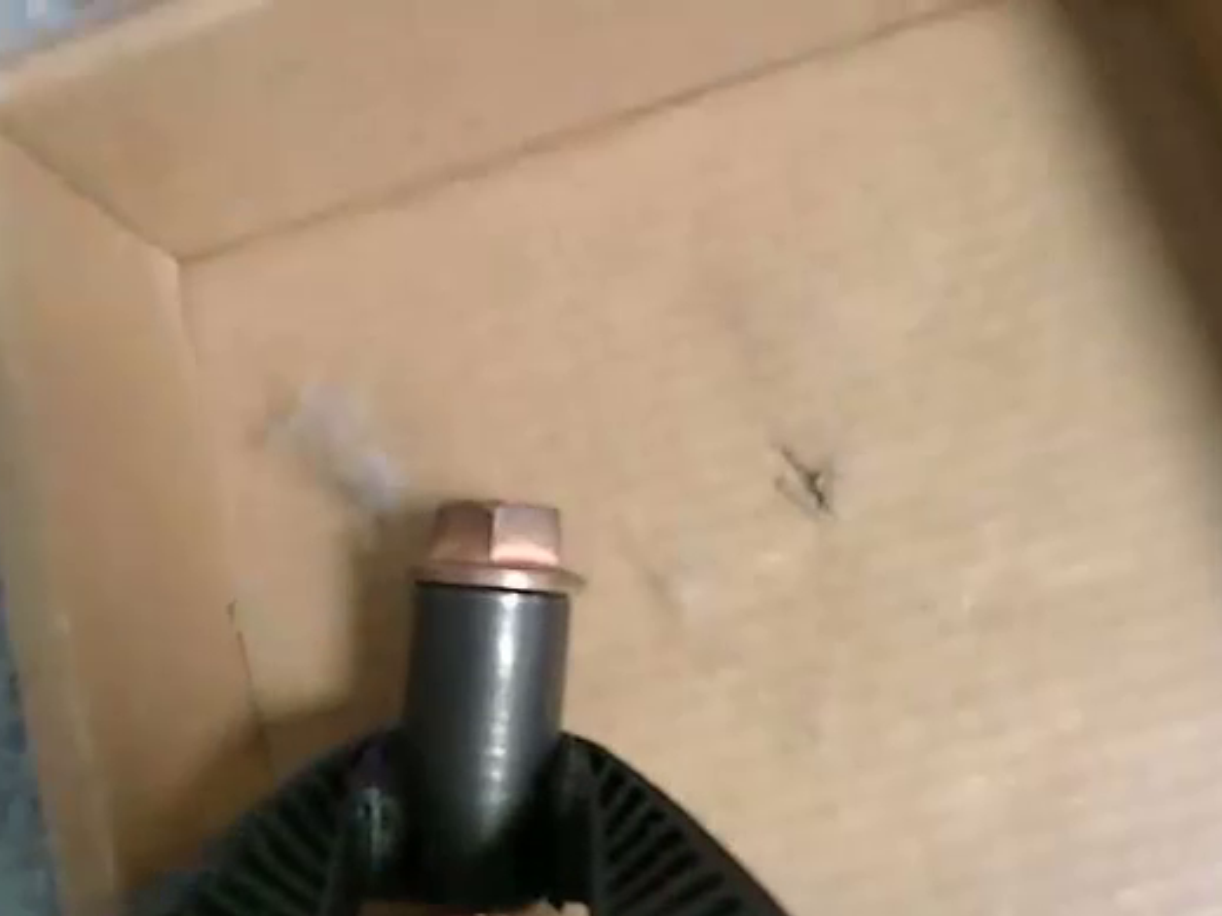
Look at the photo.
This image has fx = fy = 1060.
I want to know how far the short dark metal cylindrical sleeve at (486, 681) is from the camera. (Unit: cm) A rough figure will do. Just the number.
11

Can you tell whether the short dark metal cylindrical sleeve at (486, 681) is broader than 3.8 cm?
Nope.

